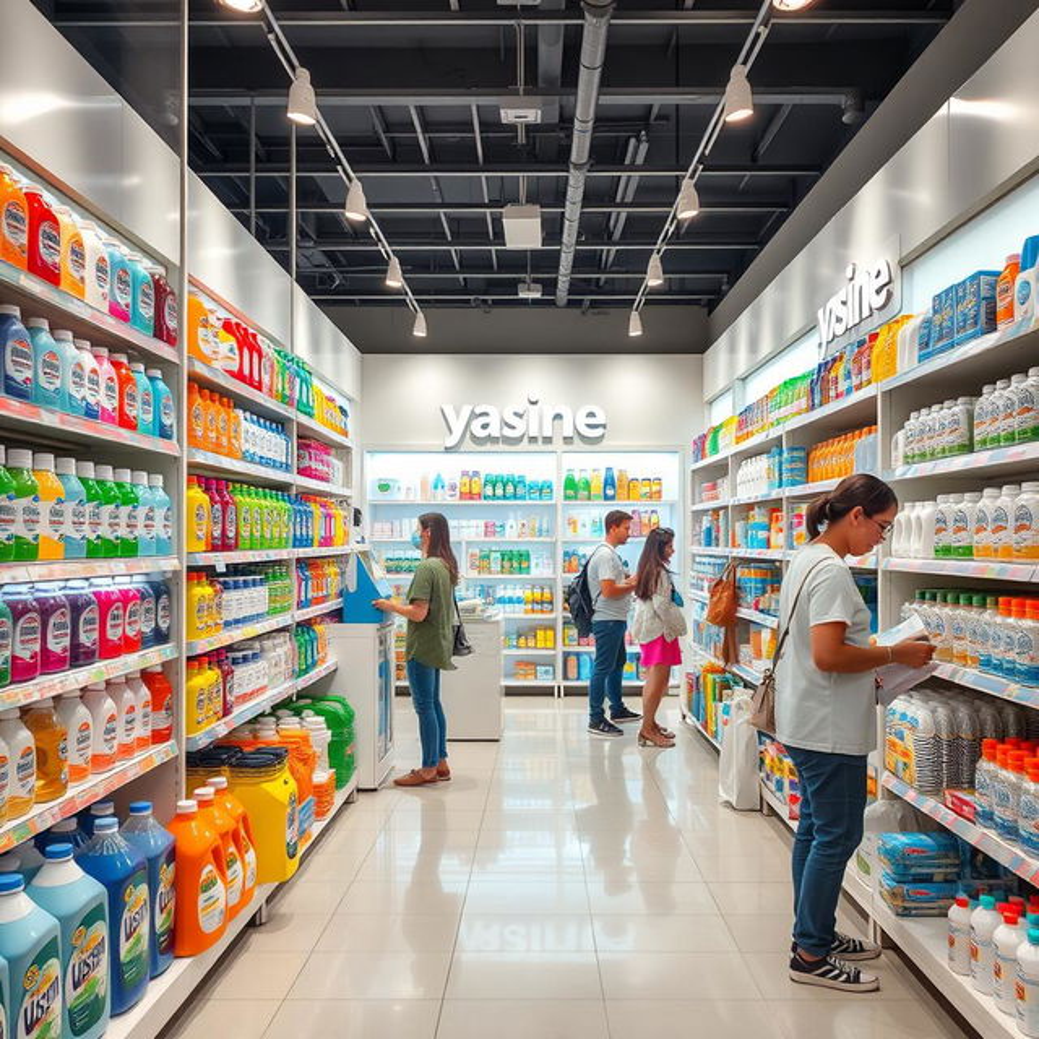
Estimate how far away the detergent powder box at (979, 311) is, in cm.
309.0
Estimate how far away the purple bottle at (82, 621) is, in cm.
275.6
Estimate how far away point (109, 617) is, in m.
2.928
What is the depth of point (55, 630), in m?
2.592
